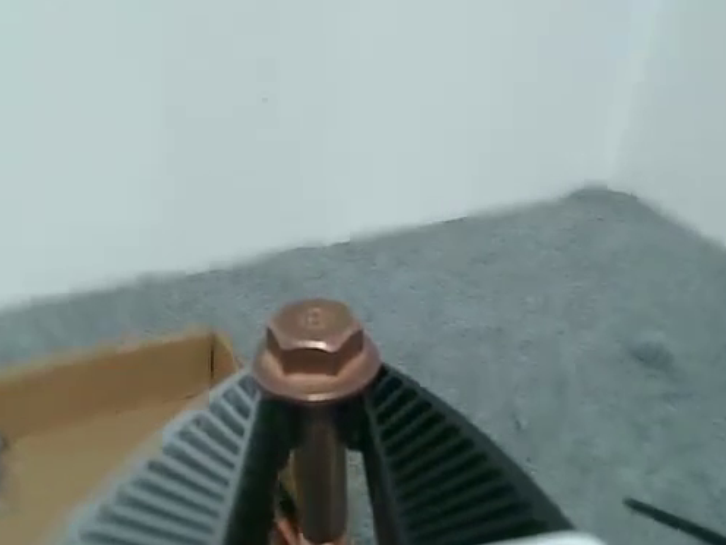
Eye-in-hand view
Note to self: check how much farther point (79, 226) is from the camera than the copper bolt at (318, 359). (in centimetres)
around 31.8 cm
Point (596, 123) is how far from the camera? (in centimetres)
around 66.7 cm
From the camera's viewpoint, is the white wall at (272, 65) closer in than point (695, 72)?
yes
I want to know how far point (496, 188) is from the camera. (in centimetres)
around 63.7 cm
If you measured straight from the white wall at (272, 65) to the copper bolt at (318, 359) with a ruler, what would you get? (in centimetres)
around 37.6 cm
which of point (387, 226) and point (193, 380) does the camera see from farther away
point (387, 226)
